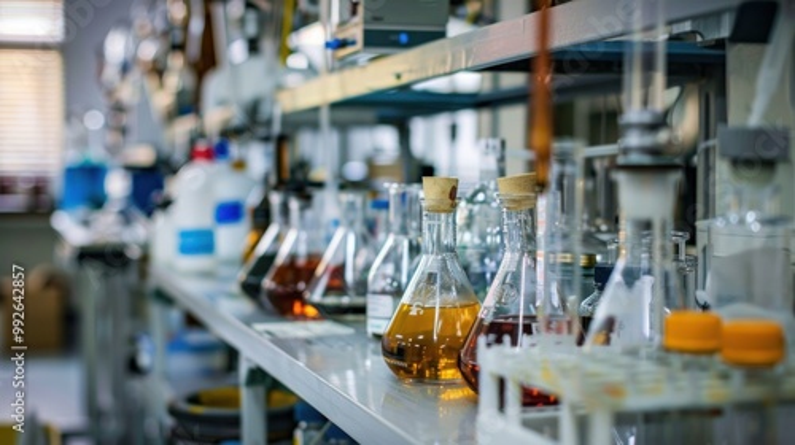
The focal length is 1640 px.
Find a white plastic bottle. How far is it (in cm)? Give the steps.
Position in the image: (194, 213)
Endpoints: (193, 272), (197, 142)
Size in the image = √((197 − 193)² + (272 − 142)²) = 130 px
Actual size ≈ 23.8 cm
Distance from the camera = focal length × actual size ÷ size in the image = 1640 × 23.8 ÷ 130 = 300.2 cm
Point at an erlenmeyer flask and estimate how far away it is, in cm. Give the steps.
Position in the image: (511, 285)
Endpoints: (476, 391), (523, 175)
Size in the image = √((523 − 476)² + (391 − 175)²) = 221 px
Actual size ≈ 18.5 cm
Distance from the camera = focal length × actual size ÷ size in the image = 1640 × 18.5 ÷ 221 = 137.3 cm
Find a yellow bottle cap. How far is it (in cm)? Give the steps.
Position in the image: (692, 332)
Endpoints: (665, 329), (719, 334)
Size in the image = √((719 − 665)² + (334 − 329)²) = 54 px
Actual size ≈ 3.7 cm
Distance from the camera = focal length × actual size ÷ size in the image = 1640 × 3.7 ÷ 54 = 112.4 cm
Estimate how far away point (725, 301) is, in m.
1.19
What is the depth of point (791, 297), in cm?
115.9
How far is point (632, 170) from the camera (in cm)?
111.3
